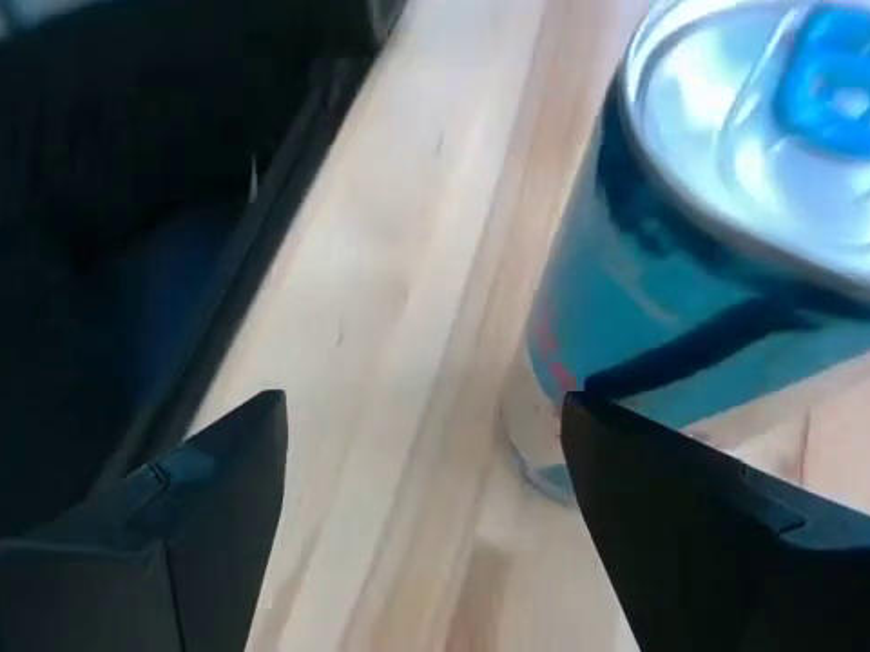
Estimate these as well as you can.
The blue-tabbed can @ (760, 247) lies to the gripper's right.
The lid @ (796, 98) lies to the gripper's right.
